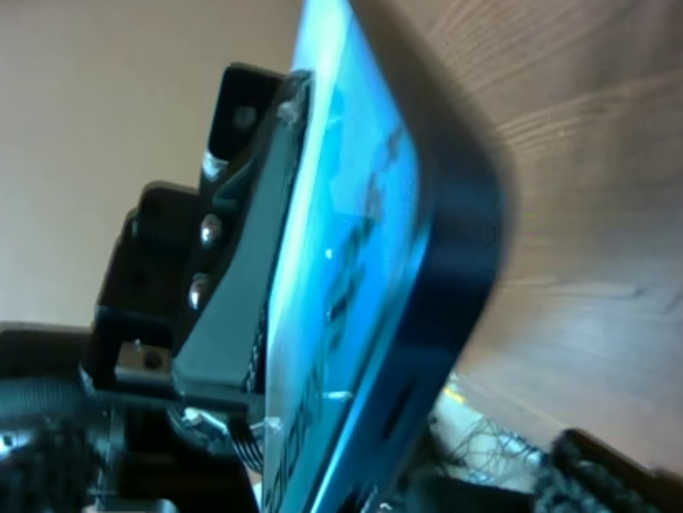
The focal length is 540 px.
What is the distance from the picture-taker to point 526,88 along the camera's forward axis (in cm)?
46.4

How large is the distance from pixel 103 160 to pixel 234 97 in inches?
24.85

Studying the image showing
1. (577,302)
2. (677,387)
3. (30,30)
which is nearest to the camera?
(677,387)

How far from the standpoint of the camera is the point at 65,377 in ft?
0.62

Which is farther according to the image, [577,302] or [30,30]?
[30,30]

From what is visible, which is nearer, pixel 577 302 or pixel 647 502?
pixel 647 502

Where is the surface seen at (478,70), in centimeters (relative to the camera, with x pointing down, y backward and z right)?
(-17.6, -51.2, 13.0)

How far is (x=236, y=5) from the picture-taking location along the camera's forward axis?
2.658 ft

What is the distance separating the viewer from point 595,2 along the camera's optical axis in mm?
369

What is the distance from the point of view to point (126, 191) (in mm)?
763

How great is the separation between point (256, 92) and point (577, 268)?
402mm

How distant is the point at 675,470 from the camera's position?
0.51 m

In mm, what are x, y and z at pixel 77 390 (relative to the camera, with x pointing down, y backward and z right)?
(48, -190, -95)

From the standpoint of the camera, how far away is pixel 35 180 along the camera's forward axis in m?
0.72

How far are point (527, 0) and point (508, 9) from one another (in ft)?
0.08

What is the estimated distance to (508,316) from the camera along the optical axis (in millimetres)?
661

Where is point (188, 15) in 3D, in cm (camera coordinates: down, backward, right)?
(-35.4, -78.3, -22.6)

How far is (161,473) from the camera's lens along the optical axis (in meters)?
0.20

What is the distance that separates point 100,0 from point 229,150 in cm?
68.9

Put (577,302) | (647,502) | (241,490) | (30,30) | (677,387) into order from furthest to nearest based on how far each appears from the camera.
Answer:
(30,30)
(577,302)
(677,387)
(241,490)
(647,502)

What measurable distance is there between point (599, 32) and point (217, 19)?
59.4 centimetres

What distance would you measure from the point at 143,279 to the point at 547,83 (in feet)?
1.26

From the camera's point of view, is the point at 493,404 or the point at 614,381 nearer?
the point at 614,381
